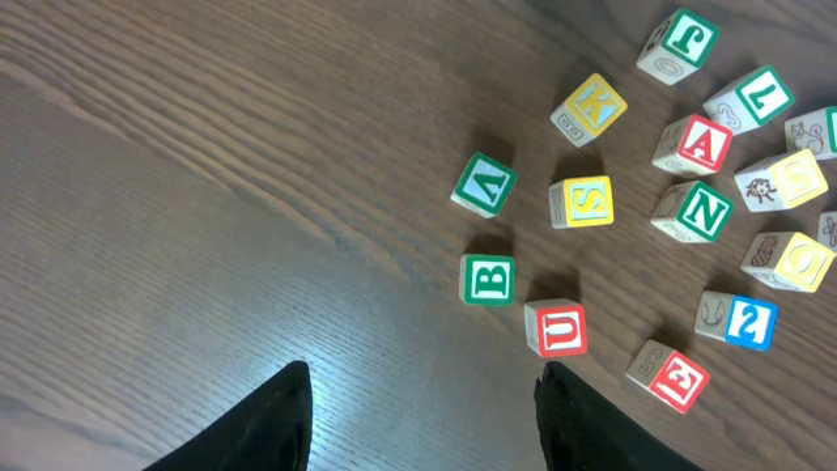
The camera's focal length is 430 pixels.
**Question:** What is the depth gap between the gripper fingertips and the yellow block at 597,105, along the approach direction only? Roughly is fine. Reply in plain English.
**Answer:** Estimated 0.20 metres.

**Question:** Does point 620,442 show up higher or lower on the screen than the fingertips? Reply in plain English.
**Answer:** In the 2D image, point 620,442 appears lower than the fingertips.

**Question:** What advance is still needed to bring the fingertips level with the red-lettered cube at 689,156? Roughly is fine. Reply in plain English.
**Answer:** That'd be 0.19 metres.

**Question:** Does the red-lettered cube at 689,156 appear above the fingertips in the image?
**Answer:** Yes.

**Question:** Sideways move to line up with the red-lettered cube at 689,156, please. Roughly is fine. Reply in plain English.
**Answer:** From here, 0.17 metres right.

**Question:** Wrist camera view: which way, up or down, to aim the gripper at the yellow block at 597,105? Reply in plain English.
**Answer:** Move the hand up.

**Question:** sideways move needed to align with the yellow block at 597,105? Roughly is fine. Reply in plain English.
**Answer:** Just about 0.11 metres right.

